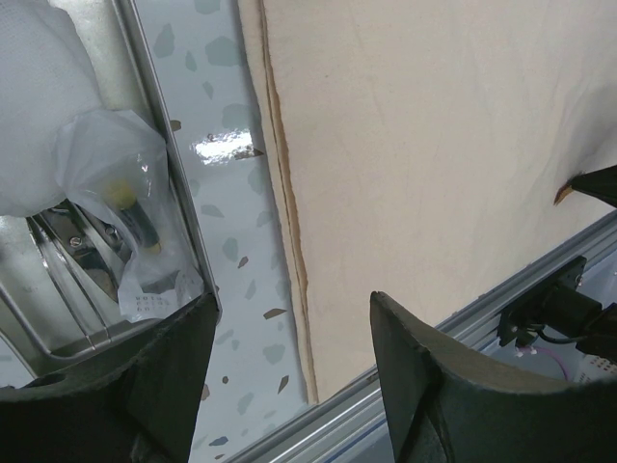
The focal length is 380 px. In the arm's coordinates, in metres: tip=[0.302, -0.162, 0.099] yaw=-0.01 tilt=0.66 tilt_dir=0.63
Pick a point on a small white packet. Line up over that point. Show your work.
Small white packet: pixel (110, 158)
Going straight down, the gripper lands at: (218, 218)
Offset right in the picture ≈ -0.049 m
Offset up in the picture ≈ 0.047 m
Picture right, in the arm's axes = (cos(yaw), sin(yaw)) = (cos(-0.01), sin(-0.01)) = (1.000, -0.010)
Picture up, in the arm's axes = (-sin(yaw), cos(yaw)) = (0.010, 1.000)
Move = offset right × picture right + offset up × picture up = -0.049 × (1.000, -0.010) + 0.047 × (0.010, 1.000) = (-0.049, 0.047) m
Target = tip + move = (0.302, -0.162) + (-0.049, 0.047) = (0.253, -0.115) m
Distance to move = √((-0.049)² + 0.047²) = 0.068 m
Lined up before moving (within 0.02 m)? 0.068 ≥ 0.02, so no
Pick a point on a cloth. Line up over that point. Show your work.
Cloth: pixel (436, 121)
Going straight down, the gripper lands at: (218, 218)
Offset right in the picture ≈ 0.168 m
Offset up in the picture ≈ 0.041 m
Picture right, in the arm's axes = (cos(yaw), sin(yaw)) = (cos(-0.01), sin(-0.01)) = (1.000, -0.010)
Picture up, in the arm's axes = (-sin(yaw), cos(yaw)) = (0.010, 1.000)
Move = offset right × picture right + offset up × picture up = 0.168 × (1.000, -0.010) + 0.041 × (0.010, 1.000) = (0.168, 0.039) m
Target = tip + move = (0.302, -0.162) + (0.168, 0.039) = (0.470, -0.123) m
Distance to move = √(0.168² + 0.039²) = 0.172 m
Lined up before moving (within 0.02 m)? 0.172 ≥ 0.02, so no
